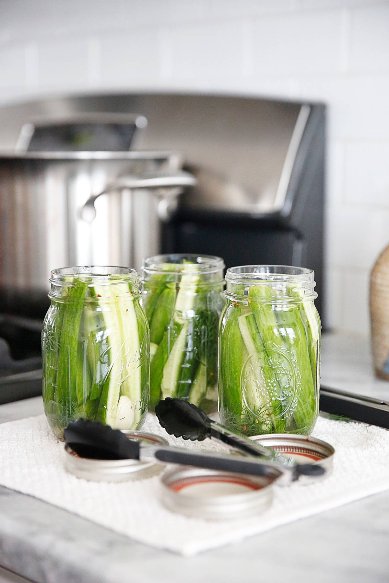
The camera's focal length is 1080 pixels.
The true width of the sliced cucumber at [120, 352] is 2.2 cm.
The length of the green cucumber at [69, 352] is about 11.2 cm.
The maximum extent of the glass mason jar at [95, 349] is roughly 11.8 cm.
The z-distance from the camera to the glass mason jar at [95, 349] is 82.0 cm.
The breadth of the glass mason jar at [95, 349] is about 8.1 cm.
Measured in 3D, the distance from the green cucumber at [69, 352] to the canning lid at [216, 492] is 16.9 cm.
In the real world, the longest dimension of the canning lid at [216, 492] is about 7.4 cm.
